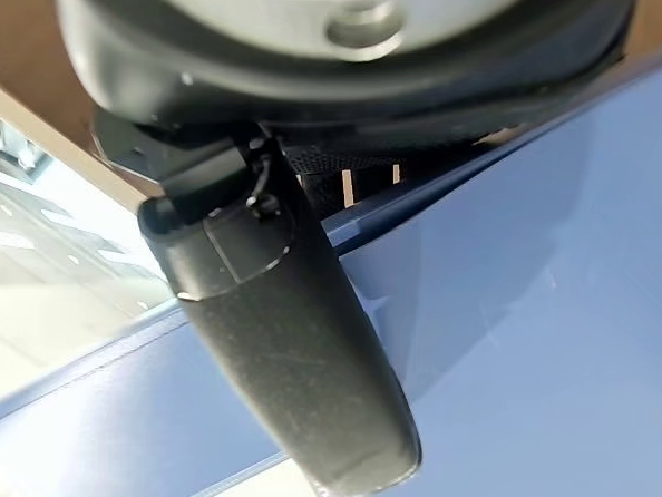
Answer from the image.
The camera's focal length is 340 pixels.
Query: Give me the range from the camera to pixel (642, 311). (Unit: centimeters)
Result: 12.0 cm
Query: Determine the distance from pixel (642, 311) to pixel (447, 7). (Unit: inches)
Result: 5.2 in
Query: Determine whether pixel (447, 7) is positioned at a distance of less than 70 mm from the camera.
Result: yes
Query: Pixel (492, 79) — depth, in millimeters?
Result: 51 mm
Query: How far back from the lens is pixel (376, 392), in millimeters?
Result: 71 mm
